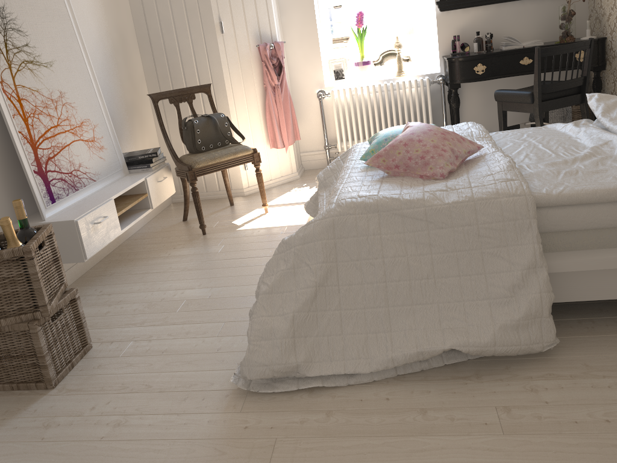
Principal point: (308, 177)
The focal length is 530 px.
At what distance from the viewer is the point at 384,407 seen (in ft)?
5.21

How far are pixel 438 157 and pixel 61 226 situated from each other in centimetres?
172

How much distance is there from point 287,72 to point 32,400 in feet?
10.4

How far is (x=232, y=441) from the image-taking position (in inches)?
60.5

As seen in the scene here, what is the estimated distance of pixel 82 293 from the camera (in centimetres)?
272

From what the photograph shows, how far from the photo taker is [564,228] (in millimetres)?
1799

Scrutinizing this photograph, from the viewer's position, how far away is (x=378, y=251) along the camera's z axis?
1823 mm

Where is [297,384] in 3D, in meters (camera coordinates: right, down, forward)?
(-0.04, 0.67, 1.72)

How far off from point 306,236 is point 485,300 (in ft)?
2.08

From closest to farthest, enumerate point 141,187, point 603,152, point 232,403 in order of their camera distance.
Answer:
point 232,403 < point 603,152 < point 141,187

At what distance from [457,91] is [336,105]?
38.6 inches

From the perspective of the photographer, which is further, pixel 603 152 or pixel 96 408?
pixel 603 152

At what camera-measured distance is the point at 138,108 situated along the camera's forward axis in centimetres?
385

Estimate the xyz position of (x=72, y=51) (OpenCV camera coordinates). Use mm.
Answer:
(-1329, -710, 2988)

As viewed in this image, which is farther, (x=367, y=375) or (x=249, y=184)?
(x=249, y=184)

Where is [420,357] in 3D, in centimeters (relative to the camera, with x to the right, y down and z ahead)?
(35, 57, 167)

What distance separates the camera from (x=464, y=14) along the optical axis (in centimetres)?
417

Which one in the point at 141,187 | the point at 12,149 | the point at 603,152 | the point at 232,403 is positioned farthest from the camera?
the point at 141,187

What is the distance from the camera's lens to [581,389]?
1.55m

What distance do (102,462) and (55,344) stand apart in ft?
1.97

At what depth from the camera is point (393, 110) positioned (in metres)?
4.29

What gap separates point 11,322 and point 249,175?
241 cm

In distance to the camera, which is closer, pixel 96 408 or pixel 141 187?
pixel 96 408
